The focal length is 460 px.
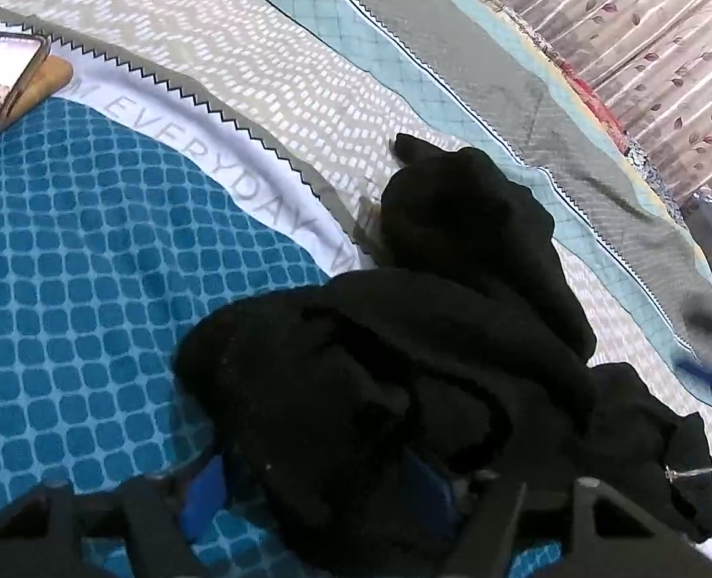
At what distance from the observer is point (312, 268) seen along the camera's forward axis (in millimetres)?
211

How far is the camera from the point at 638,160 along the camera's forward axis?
843 mm

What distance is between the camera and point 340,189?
0.842 feet

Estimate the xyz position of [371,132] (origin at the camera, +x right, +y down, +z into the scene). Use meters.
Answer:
(0.013, -0.122, 0.339)

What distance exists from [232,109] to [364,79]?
21.2 centimetres

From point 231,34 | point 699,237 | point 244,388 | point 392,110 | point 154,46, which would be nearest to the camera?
point 244,388

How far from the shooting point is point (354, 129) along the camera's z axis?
32.1cm

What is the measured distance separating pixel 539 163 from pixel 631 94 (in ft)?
2.991

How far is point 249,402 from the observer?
13.5 centimetres

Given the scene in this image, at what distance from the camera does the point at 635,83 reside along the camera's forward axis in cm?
107.5

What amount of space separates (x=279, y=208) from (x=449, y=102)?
367mm

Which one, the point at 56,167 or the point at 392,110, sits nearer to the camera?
the point at 56,167

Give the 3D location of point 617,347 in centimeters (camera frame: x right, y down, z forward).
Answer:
(29.5, 5.7, 45.2)

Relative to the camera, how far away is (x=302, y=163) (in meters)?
0.242

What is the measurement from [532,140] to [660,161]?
1033 millimetres

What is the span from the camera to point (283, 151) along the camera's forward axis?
0.238 m

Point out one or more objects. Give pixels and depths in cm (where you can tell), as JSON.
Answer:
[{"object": "small brown board", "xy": [47, 78], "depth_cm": 16.5}, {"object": "bed", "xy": [65, 366]}, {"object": "black pants", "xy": [403, 366]}]

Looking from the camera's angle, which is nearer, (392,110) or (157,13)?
(157,13)
